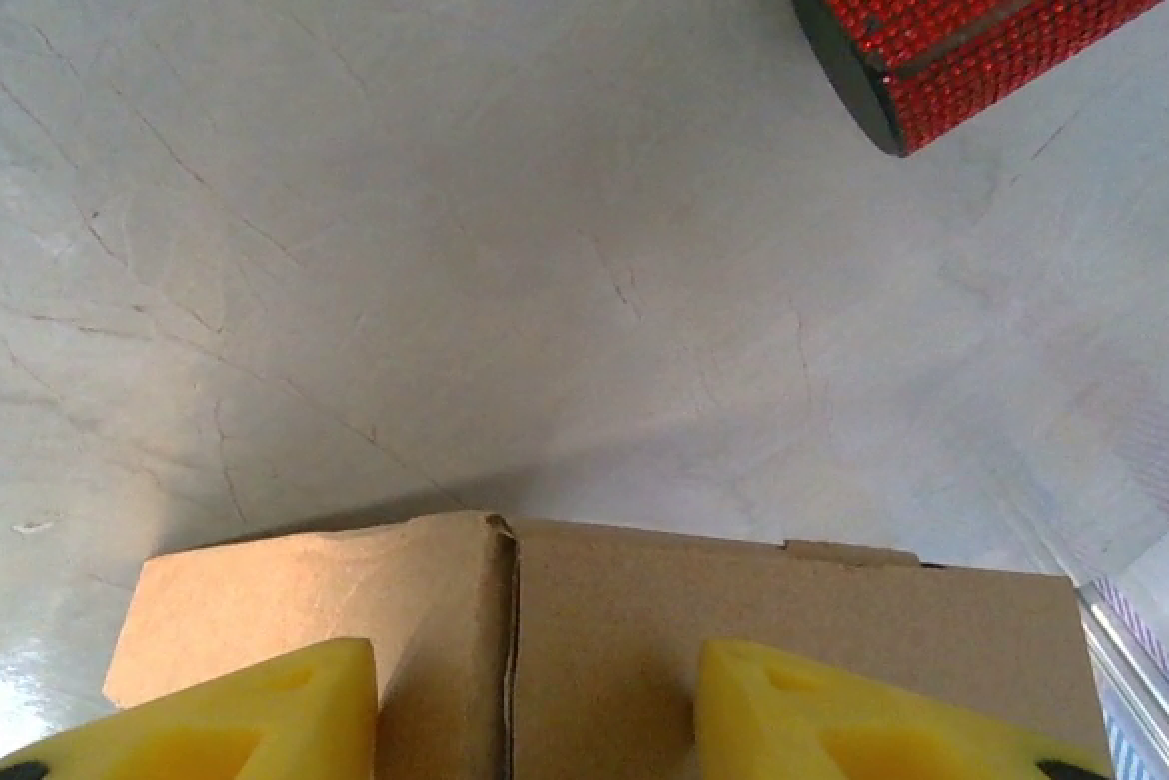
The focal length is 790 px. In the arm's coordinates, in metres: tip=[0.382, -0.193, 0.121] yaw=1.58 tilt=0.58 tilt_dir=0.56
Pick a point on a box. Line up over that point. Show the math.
Box: at (536, 645)
Going straight down, the gripper lands at: (538, 679)
Gap right in the image ≈ 0.000 m
Gap up in the image ≈ 0.010 m
Image right, in the arm's axes = (cos(yaw), sin(yaw)) = (cos(1.58), sin(1.58)) = (-0.009, 1.000)
Image up, in the arm's axes = (-sin(yaw), cos(yaw)) = (-1.000, -0.009)
Move = gap right × image right + gap up × image up = 0.000 × (-0.009, 1.000) + 0.010 × (-1.000, -0.009) = (-0.010, 0.000) m
New position = tip + move = (0.382, -0.193) + (-0.010, 0.000) = (0.372, -0.193) m
Distance to move = √((-0.010)² + 0.000²) = 0.010 m
Lined up already (within 0.02 m)? 0.010 < 0.02, so yes
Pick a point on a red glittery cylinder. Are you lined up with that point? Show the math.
Red glittery cylinder: at (936, 5)
Going straight down, the gripper lands at: (538, 679)
Gap right in the image ≈ 0.085 m
Gap up in the image ≈ 0.035 m
Image right, in the arm's axes = (cos(yaw), sin(yaw)) = (cos(1.58), sin(1.58)) = (-0.009, 1.000)
Image up, in the arm's axes = (-sin(yaw), cos(yaw)) = (-1.000, -0.009)
Move = gap right × image right + gap up × image up = 0.085 × (-0.009, 1.000) + 0.035 × (-1.000, -0.009) = (-0.036, 0.085) m
New position = tip + move = (0.382, -0.193) + (-0.036, 0.085) = (0.346, -0.108) m
Distance to move = √((-0.036)² + 0.085²) = 0.092 m
Lined up (within 0.02 m)? 0.092 ≥ 0.02, so no
